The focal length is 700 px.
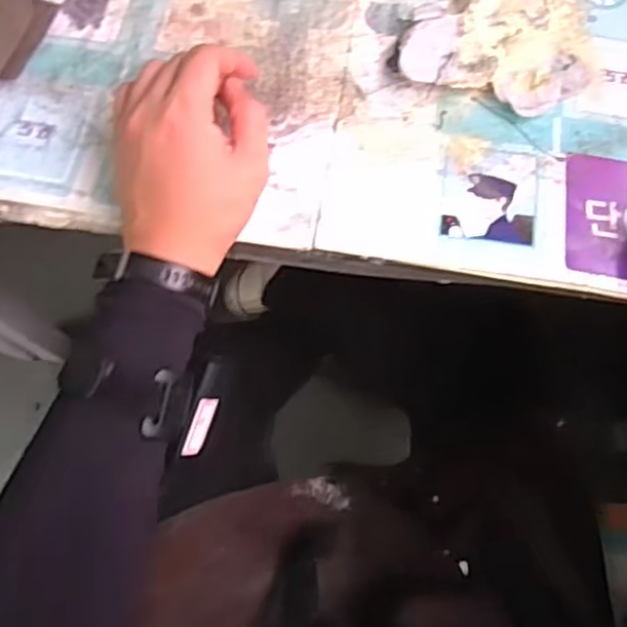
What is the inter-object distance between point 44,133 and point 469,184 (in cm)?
27.8

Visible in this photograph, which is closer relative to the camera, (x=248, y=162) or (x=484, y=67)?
(x=248, y=162)

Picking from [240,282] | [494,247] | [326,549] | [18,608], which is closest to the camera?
[18,608]

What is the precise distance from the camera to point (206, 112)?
38.4 centimetres

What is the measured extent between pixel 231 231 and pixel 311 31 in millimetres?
173

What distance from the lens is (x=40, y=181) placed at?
1.464ft

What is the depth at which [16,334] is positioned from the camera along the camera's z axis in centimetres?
91.1

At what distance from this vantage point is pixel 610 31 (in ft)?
1.57

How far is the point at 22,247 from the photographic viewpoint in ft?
2.80

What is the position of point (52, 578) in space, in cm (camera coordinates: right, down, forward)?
(-12.5, 12.5, 37.3)

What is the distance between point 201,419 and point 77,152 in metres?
0.19

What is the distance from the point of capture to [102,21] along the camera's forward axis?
485 mm

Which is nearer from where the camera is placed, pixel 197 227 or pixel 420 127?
pixel 197 227

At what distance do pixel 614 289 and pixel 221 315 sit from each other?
70.0 centimetres

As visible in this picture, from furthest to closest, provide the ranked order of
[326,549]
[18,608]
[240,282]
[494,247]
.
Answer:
[240,282] → [326,549] → [494,247] → [18,608]

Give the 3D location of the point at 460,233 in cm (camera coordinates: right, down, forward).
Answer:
(9.2, -5.1, 43.4)

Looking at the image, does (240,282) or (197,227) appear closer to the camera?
(197,227)

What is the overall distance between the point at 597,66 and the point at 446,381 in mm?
386

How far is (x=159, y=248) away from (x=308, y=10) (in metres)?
0.22

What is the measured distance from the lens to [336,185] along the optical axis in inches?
17.48

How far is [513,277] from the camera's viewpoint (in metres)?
0.43

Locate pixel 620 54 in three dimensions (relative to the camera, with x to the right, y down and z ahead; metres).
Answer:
(0.221, -0.186, 0.472)

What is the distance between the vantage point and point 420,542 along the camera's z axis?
1.999 ft
